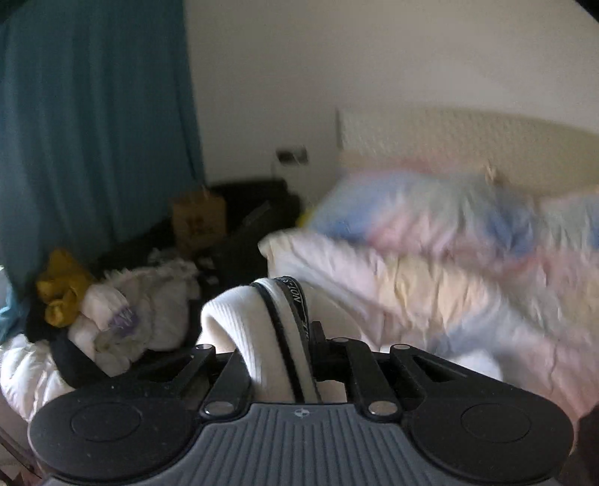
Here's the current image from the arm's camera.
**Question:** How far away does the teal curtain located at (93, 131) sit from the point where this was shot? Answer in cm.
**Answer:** Somewhere near 97.6cm.

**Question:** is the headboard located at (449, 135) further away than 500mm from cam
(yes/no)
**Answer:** Yes

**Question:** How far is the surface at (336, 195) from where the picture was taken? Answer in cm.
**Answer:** Roughly 106.2cm.

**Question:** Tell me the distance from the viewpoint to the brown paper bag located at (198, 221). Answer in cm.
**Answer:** Close to 143.6cm.

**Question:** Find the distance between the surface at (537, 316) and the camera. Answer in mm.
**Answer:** Estimated at 439mm.

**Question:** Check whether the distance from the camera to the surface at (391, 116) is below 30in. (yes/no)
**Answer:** No

